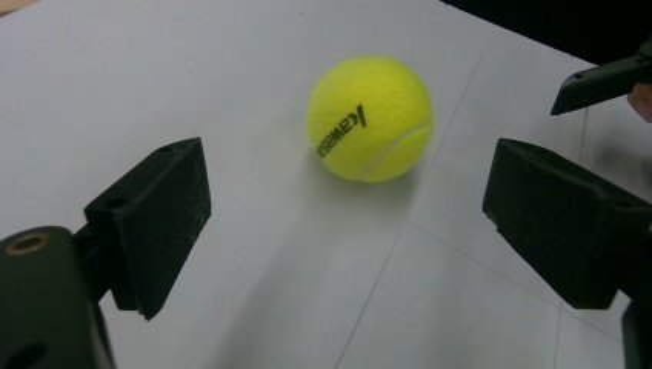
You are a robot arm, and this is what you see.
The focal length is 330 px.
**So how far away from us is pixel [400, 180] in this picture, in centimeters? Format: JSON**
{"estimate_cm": 20.5}

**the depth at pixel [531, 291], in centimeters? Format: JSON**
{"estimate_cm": 17.9}

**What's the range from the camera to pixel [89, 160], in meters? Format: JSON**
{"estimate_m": 0.177}

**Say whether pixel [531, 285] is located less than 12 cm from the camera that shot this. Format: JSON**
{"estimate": false}

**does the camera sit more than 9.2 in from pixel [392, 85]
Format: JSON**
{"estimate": false}

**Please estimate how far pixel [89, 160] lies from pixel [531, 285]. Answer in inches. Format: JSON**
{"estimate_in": 9.8}

